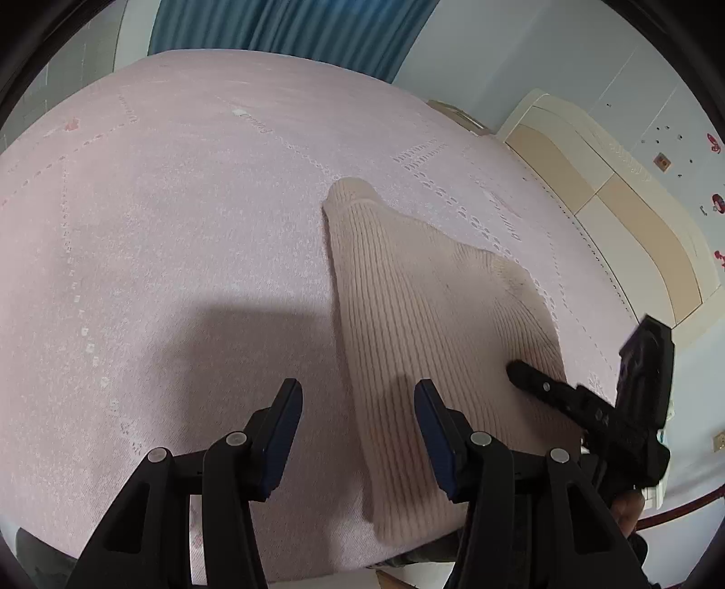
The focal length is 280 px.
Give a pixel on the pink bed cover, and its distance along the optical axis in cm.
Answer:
(181,204), 22.2 cm

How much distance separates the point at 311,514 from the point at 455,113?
68.38 inches

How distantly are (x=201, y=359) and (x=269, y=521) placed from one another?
11.2 centimetres

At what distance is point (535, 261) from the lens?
485 mm

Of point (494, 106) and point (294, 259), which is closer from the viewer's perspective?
point (294, 259)

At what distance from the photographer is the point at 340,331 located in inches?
8.60

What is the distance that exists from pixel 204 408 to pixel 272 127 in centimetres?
43.5

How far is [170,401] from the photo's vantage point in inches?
5.57

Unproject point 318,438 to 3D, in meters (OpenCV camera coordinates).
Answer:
(-0.025, 0.080, 0.167)

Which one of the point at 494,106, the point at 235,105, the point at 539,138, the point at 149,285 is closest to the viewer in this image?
the point at 149,285

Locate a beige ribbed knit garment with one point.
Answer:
(431, 317)

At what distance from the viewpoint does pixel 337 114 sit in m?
0.51

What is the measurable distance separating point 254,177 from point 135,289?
187 mm

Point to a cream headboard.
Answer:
[611, 204]

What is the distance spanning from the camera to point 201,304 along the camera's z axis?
0.18 metres

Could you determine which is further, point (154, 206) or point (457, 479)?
point (154, 206)

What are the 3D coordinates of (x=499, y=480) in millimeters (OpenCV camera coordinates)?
(39, 46, 60)

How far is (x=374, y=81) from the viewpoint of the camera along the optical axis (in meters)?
1.07

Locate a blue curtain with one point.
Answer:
[281,32]

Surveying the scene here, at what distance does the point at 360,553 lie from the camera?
13.2cm

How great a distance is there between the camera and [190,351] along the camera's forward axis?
163mm
